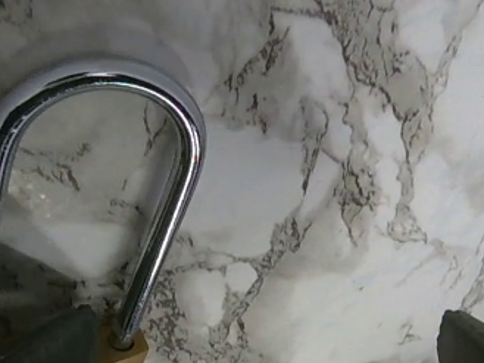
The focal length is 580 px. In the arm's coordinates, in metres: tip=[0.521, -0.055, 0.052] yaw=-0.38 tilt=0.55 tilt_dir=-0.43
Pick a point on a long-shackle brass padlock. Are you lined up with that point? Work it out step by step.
Long-shackle brass padlock: at (124, 350)
Spot straight below the gripper: (212, 244)
Gap right in the picture ≈ -0.034 m
Gap up in the picture ≈ -0.017 m
Picture right, in the arm's axes = (cos(yaw), sin(yaw)) = (cos(-0.38), sin(-0.38)) = (0.929, -0.371)
Picture up, in the arm's axes = (-sin(yaw), cos(yaw)) = (0.371, 0.929)
Move = gap right × picture right + gap up × picture up = -0.034 × (0.929, -0.371) + (-0.017) × (0.371, 0.929) = (-0.038, -0.003) m
Goal = tip + move = (0.521, -0.055) + (-0.038, -0.003) = (0.483, -0.058) m
Distance to move = √((-0.038)² + (-0.003)²) = 0.038 m
Lined up (within 0.02 m)? 0.038 ≥ 0.02, so no
